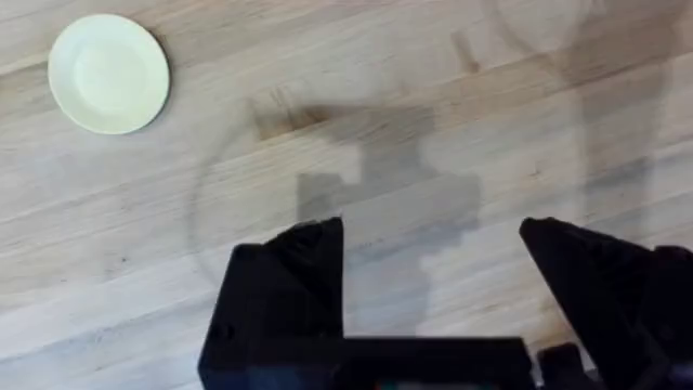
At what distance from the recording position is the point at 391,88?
0.41 meters

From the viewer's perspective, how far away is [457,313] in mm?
436

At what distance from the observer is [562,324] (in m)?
0.44

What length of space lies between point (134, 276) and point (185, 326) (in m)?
0.08

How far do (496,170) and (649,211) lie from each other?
17.7 cm

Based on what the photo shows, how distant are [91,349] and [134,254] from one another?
0.384 feet

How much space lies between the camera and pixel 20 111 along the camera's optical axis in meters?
0.39

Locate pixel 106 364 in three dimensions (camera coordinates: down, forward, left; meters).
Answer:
(0.180, 0.428, 0.257)

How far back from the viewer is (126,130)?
39.6 cm

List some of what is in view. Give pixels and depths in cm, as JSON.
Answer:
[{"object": "cream-yellow plate", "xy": [109, 74], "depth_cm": 39.1}]

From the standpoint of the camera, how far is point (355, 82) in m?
0.40

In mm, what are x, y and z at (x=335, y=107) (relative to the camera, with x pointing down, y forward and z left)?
(-94, 405, 8)

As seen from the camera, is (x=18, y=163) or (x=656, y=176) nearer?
(x=18, y=163)

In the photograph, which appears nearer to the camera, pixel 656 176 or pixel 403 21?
pixel 403 21

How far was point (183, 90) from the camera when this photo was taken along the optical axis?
0.40m

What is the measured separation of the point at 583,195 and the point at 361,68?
0.27m

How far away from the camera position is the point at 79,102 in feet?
1.29
